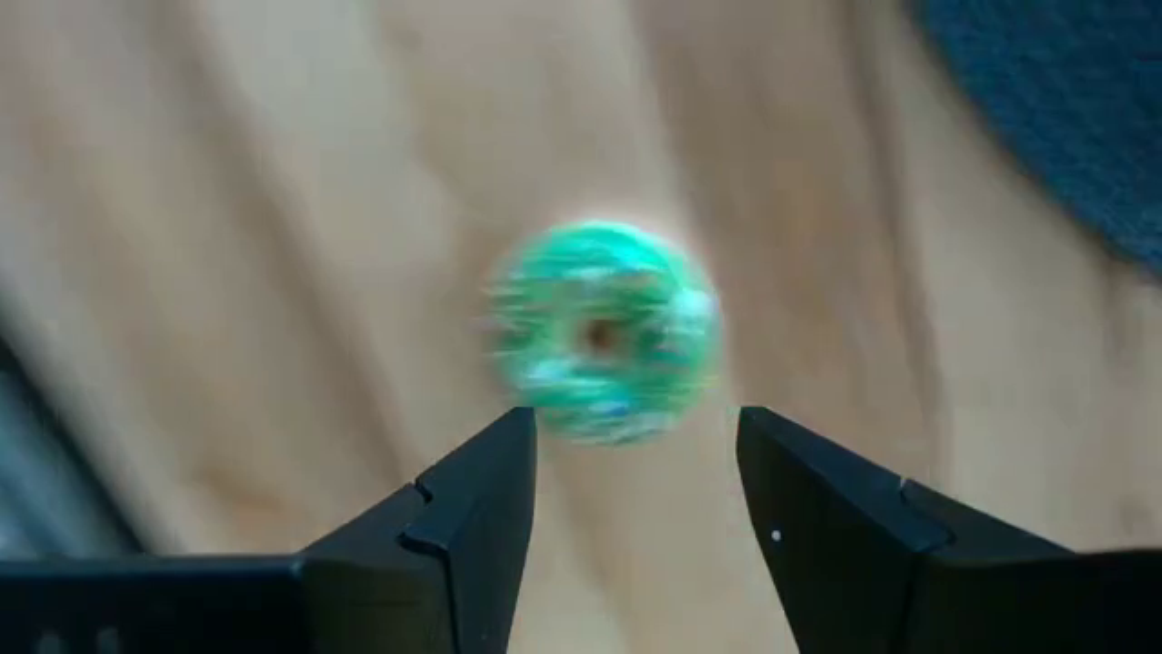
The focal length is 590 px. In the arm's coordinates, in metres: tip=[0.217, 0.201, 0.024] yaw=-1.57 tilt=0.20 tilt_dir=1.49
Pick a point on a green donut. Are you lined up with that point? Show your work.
Green donut: pixel (603, 355)
Where the gripper would land: (662, 360)
Gap right in the image ≈ -0.012 m
Gap up in the image ≈ 0.006 m
Image right, in the arm's axes = (cos(yaw), sin(yaw)) = (cos(-1.57), sin(-1.57)) = (0.001, -1.000)
Image up, in the arm's axes = (-sin(yaw), cos(yaw)) = (1.000, 0.001)
Move = gap right × image right + gap up × image up = -0.012 × (0.001, -1.000) + 0.006 × (1.000, 0.001) = (0.006, 0.012) m
Goal = tip + move = (0.217, 0.201) + (0.006, 0.012) = (0.223, 0.213) m
Distance to move = √(0.006² + 0.012²) = 0.013 m
Lined up (within 0.02 m)? 0.013 < 0.02, so yes
